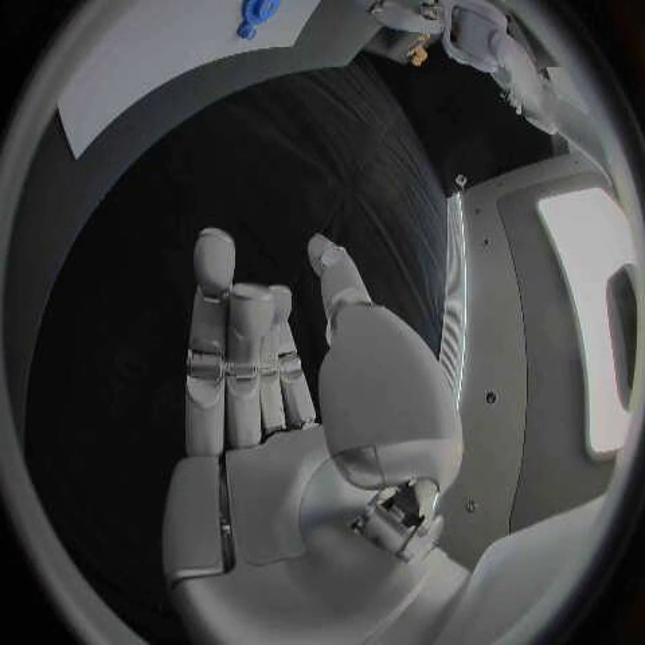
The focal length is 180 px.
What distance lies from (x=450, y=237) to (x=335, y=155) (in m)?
2.068

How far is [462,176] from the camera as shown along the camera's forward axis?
1.860 meters

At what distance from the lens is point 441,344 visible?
1.581 metres

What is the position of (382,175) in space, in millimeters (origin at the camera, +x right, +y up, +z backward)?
(487, 875, -1131)

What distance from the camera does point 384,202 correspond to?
3.666 feet

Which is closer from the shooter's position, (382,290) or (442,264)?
(382,290)

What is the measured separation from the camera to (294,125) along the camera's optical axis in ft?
2.314

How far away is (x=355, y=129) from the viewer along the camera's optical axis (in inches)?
38.86

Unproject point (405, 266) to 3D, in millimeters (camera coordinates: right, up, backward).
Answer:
(648, 324, -1214)

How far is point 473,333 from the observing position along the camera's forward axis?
1.381m

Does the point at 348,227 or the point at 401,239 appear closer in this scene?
the point at 348,227

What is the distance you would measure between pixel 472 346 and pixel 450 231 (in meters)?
1.414

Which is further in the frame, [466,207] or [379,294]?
[466,207]

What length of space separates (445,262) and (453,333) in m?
0.755

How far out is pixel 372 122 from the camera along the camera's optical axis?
3.729 ft

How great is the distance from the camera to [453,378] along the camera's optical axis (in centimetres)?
137.3

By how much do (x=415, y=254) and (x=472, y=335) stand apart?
896 mm

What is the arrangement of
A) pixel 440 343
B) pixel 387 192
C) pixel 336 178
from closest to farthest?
pixel 336 178 < pixel 387 192 < pixel 440 343

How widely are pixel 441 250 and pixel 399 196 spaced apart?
951 millimetres

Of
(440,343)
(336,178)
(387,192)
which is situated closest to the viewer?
(336,178)

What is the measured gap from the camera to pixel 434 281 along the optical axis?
1552 mm

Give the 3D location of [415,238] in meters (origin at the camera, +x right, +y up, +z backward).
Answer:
(0.855, 0.576, -1.365)

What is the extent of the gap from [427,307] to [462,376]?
2.109ft
